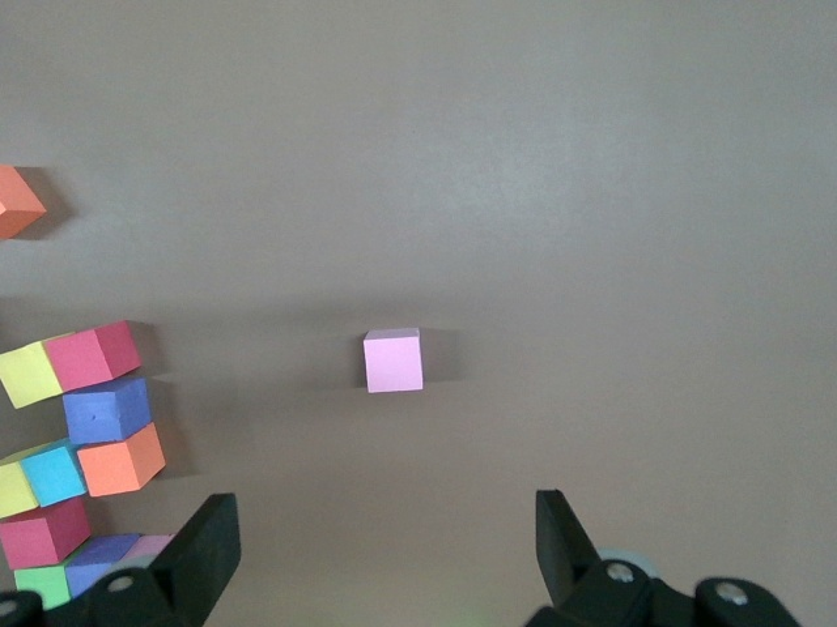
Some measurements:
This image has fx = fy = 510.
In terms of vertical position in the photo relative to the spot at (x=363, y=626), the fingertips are further up.
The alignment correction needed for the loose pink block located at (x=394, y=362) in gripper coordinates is 1cm left and 4cm down.
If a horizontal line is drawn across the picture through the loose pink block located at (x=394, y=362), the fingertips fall below it.
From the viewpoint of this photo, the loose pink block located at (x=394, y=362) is 55cm away.
